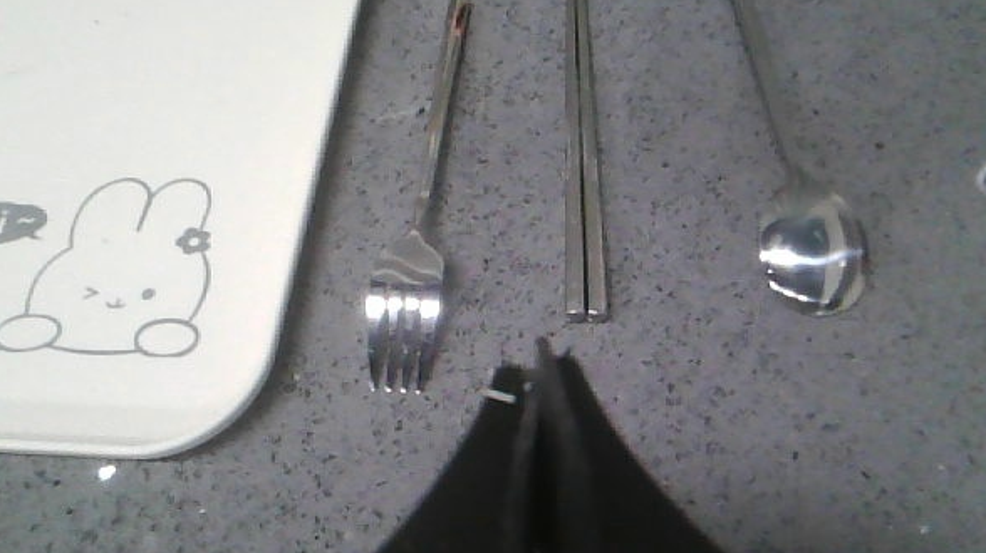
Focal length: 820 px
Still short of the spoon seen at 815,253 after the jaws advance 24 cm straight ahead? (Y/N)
N
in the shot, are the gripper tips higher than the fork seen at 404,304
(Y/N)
N
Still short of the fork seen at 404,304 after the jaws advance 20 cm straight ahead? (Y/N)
N
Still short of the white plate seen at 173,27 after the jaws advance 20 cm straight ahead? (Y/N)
Y
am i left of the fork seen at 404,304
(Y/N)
N
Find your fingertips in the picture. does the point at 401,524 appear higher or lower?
lower
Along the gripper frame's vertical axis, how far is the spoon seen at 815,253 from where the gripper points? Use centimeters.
down: 4.8 cm
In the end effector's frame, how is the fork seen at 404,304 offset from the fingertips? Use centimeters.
left: 4.5 cm, then down: 5.9 cm, then forward: 15.1 cm
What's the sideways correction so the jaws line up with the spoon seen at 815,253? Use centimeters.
right: 9.8 cm
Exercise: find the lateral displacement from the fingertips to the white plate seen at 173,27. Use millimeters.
left: 156 mm
